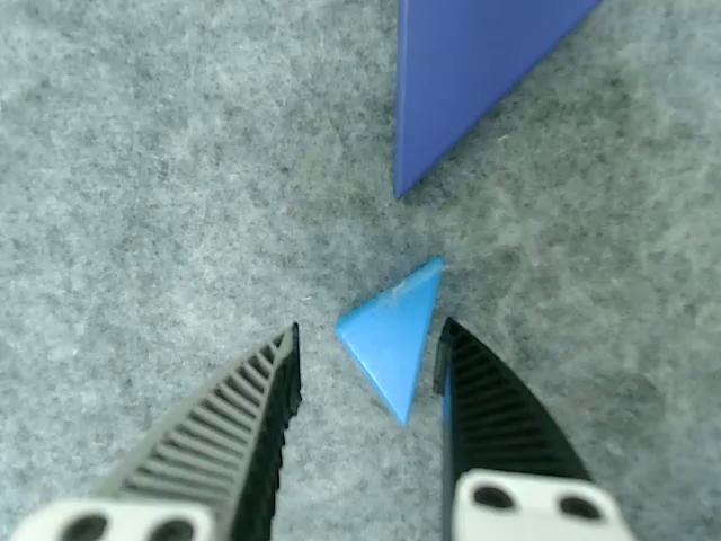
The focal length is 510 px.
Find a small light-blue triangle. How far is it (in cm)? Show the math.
Location: (392, 338)
Endpoints: (340, 321), (426, 342)
Span in pixels = √((426 − 340)² + (342 − 321)²) = 89 px
True span ≈ 2.4 cm
Depth = focal length × true span ÷ span in pixels = 510 × 2.4 ÷ 89 = 13.8 cm
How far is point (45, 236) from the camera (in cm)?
13.9
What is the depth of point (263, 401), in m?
0.10
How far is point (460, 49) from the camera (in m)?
0.12
